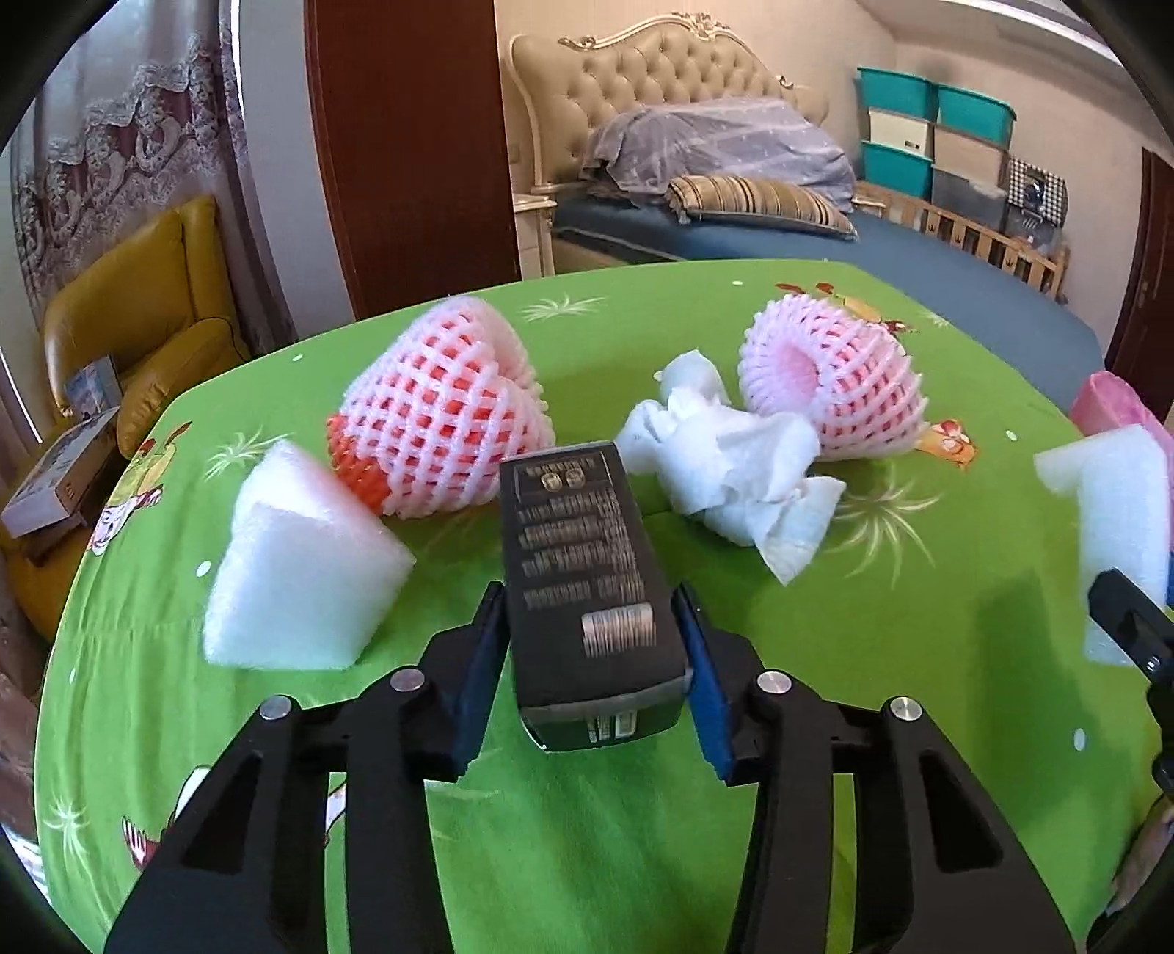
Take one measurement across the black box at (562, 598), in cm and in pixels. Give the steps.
True size ≈ 4.1 cm
Opposite edges: (505, 606), (668, 586)
Apparent size = √((668 - 505)² + (606 - 586)²) = 164 px
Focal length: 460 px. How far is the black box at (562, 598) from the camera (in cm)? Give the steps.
Distance = focal length · true size / apparent size = 460 · 4.1 / 164 = 11.5 cm
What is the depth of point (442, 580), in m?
0.163
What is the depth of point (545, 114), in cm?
134.7
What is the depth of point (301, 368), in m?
0.317
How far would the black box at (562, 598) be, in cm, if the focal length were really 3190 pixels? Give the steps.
Distance = focal length · true size / apparent size = 3190 · 4.1 / 164 = 79.7 cm
